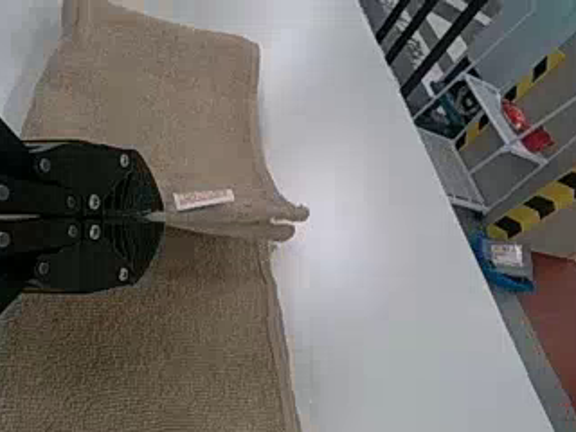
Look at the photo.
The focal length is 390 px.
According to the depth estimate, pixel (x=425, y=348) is 34 cm from the camera.
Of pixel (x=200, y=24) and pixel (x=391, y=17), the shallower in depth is pixel (x=200, y=24).
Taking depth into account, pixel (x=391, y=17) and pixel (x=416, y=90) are 78 cm apart.
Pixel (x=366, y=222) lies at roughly 40 cm from the camera.
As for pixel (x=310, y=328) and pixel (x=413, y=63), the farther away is pixel (x=413, y=63).
